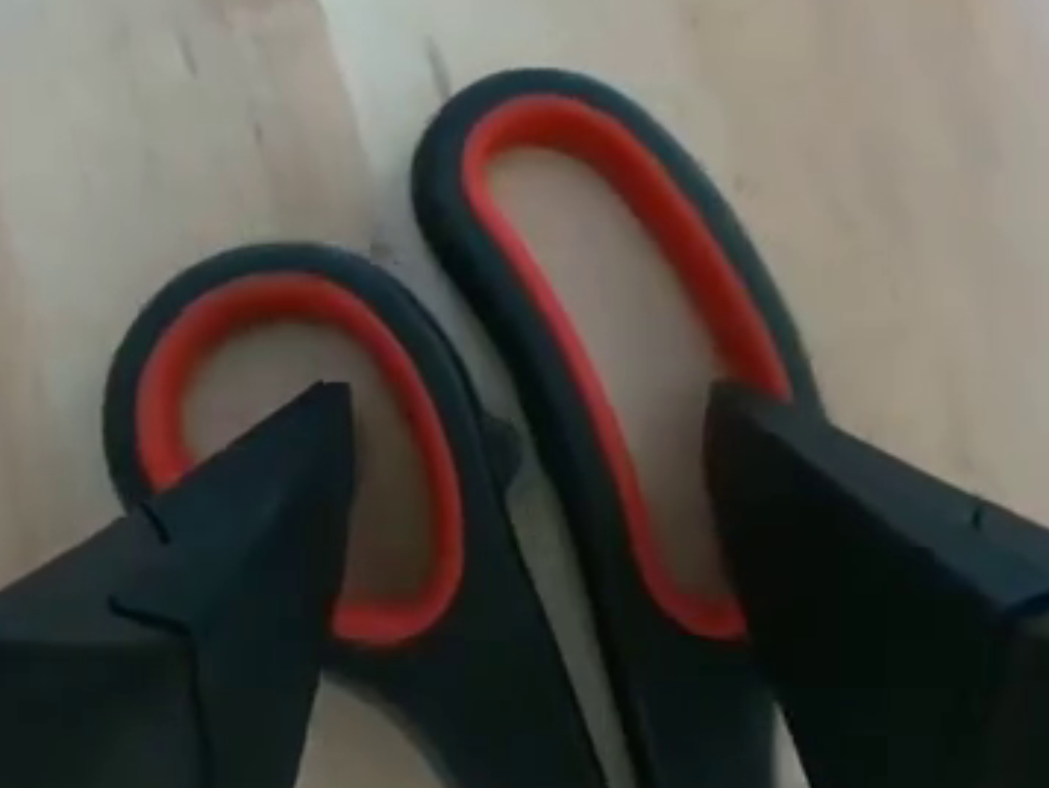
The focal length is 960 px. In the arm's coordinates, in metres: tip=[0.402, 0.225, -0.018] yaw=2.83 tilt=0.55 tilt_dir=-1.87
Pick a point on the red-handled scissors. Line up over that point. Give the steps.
Red-handled scissors: at (524, 336)
Going straight down, the gripper lands at: (555, 441)
Gap right in the picture ≈ -0.004 m
Gap up in the picture ≈ 0.010 m
Picture right, in the arm's axes = (cos(yaw), sin(yaw)) = (cos(2.83), sin(2.83)) = (-0.952, 0.307)
Picture up, in the arm's axes = (-sin(yaw), cos(yaw)) = (-0.307, -0.952)
Move = gap right × picture right + gap up × picture up = -0.004 × (-0.952, 0.307) + 0.010 × (-0.307, -0.952) = (0.001, -0.011) m
Target = tip + move = (0.402, 0.225) + (0.001, -0.011) = (0.403, 0.214) m
Length of the move = √(0.001² + (-0.011)²) = 0.011 m
Lined up already (within 0.02 m)? 0.011 < 0.02, so yes
